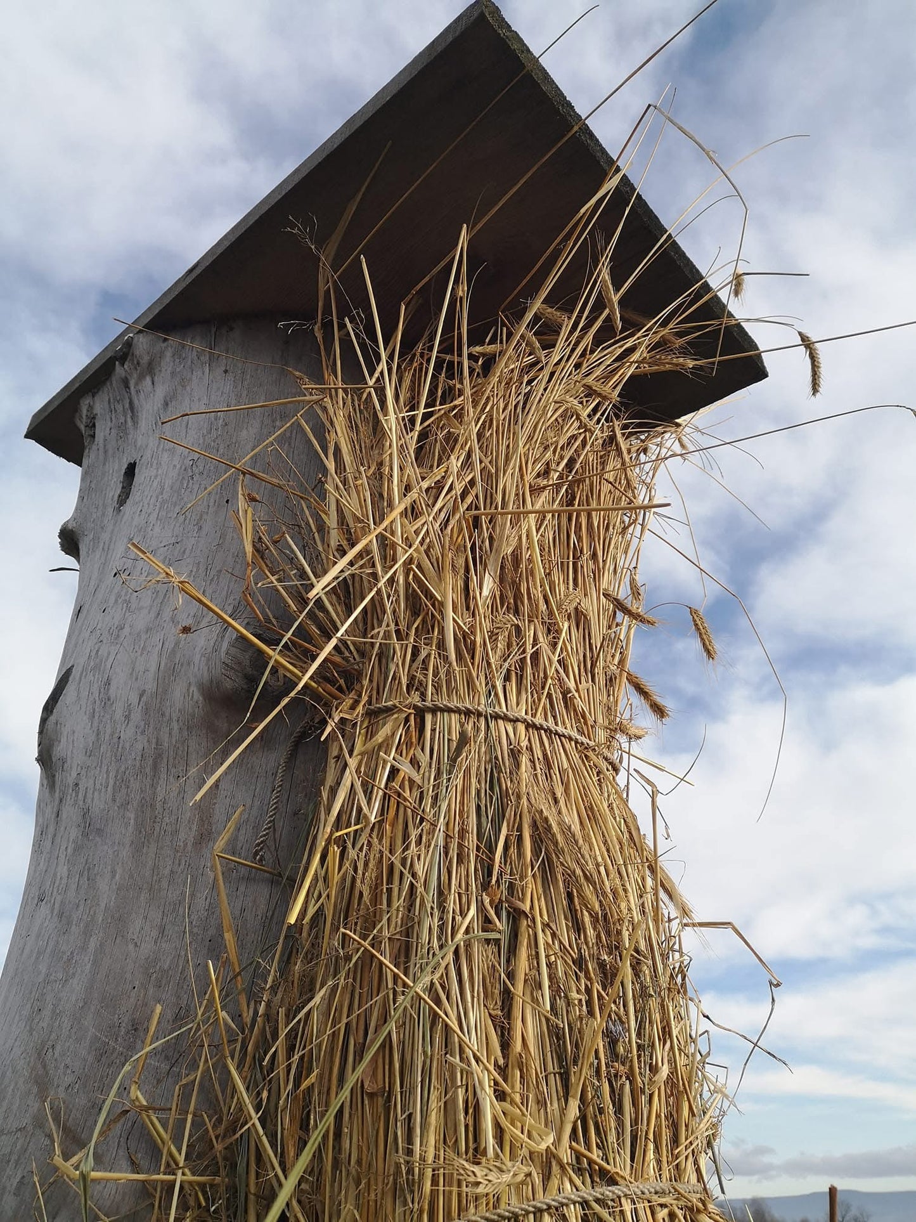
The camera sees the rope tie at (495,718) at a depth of 166 cm.
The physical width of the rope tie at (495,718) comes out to 1 cm.
